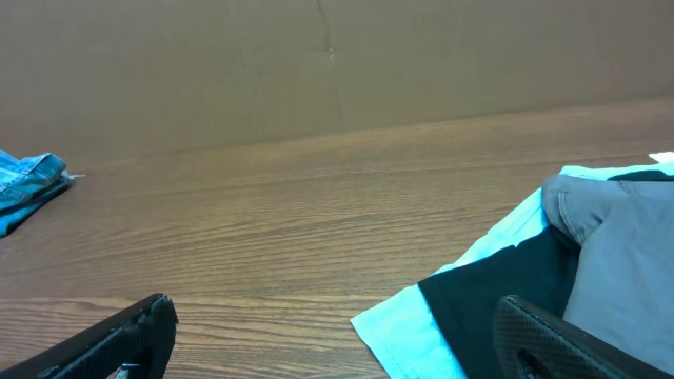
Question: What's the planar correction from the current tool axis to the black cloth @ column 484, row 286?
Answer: The alignment correction needed for the black cloth @ column 484, row 286 in the end effector's frame is 12.3 cm to the right and 11.9 cm down.

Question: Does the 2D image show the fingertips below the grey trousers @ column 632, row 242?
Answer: Yes.

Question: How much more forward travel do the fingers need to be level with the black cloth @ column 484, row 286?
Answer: About 15.0 cm.

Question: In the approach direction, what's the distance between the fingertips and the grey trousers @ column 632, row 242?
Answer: Approx. 13.2 cm.

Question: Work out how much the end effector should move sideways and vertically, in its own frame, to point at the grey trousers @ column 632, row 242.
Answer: It's 21.0 cm to the right and 6.3 cm down in the gripper's frame.

